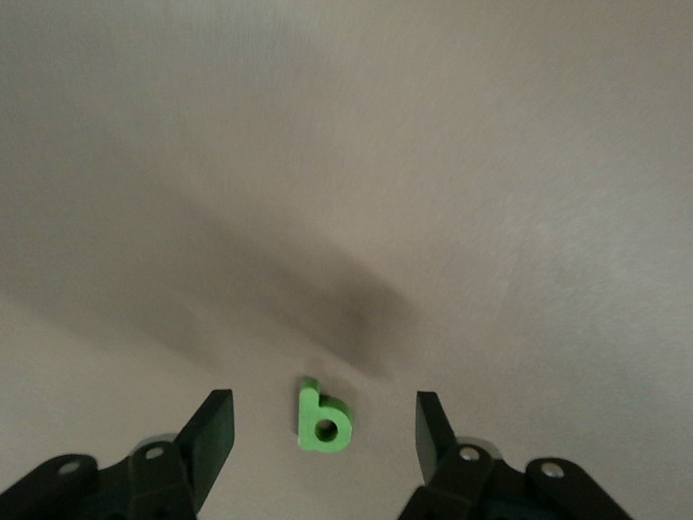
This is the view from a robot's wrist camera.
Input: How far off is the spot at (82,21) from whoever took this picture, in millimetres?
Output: 152 millimetres
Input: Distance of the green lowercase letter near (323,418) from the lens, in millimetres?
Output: 182 millimetres
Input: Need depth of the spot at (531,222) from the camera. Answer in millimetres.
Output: 163 millimetres
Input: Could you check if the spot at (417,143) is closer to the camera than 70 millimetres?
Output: Nope
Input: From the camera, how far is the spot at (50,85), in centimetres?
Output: 15.9 centimetres
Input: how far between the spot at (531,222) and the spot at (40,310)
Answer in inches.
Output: 8.3 inches
